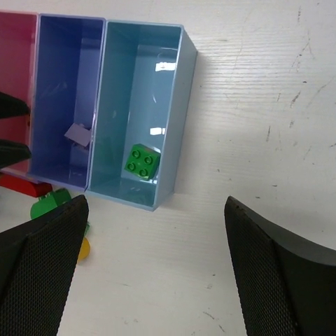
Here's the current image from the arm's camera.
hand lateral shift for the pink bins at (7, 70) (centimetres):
left: 18.9
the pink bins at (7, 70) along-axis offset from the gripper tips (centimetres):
22.3
